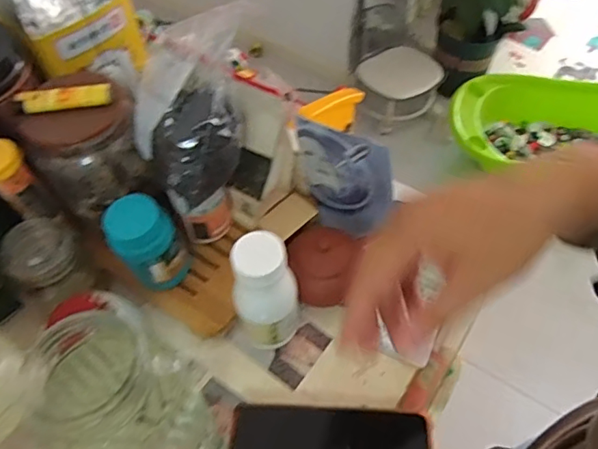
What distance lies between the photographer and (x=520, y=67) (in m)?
2.033

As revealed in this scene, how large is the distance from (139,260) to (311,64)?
174.1cm

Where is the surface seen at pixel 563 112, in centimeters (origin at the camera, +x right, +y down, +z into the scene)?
(93.0, -39.3, 173.7)

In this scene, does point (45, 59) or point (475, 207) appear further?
point (45, 59)

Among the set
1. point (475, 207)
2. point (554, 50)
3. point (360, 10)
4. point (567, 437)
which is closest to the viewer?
point (475, 207)

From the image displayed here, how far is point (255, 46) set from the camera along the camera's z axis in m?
2.049

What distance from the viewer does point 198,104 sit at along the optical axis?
1.387 ft

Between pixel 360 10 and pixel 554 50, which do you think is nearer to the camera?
pixel 360 10

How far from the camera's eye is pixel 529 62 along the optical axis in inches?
81.96

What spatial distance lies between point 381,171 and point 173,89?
0.195m

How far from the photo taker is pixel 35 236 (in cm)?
47.6

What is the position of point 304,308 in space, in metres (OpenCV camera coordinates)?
(0.007, 0.079, 0.516)

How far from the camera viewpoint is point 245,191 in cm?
53.3

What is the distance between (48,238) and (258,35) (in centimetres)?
170.9

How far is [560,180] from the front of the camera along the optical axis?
0.942 feet

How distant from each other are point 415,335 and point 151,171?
294 millimetres

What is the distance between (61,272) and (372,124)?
1517mm

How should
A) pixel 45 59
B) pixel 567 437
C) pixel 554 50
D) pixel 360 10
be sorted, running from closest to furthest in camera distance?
pixel 567 437 → pixel 45 59 → pixel 360 10 → pixel 554 50

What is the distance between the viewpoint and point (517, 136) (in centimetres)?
178.2

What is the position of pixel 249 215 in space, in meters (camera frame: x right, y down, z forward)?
(-0.050, -0.011, 0.552)

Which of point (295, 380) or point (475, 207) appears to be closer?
point (475, 207)

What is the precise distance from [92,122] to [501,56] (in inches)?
78.68

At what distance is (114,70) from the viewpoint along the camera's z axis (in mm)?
499
